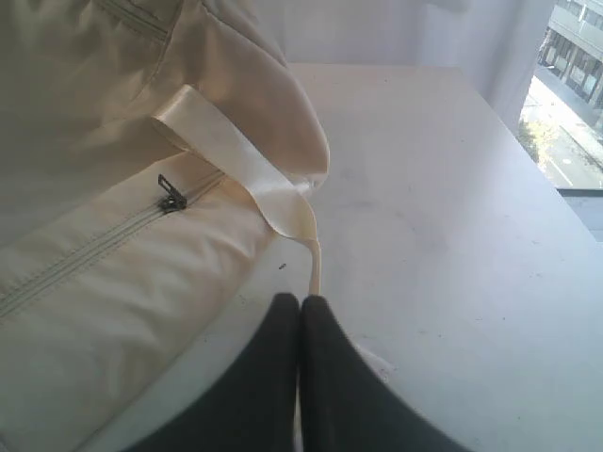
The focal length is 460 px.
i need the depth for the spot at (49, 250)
25.0 cm
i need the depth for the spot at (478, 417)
25.2 cm
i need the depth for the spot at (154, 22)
32.9 cm
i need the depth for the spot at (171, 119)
32.0 cm
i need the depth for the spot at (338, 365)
8.3 cm
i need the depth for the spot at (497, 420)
25.1 cm
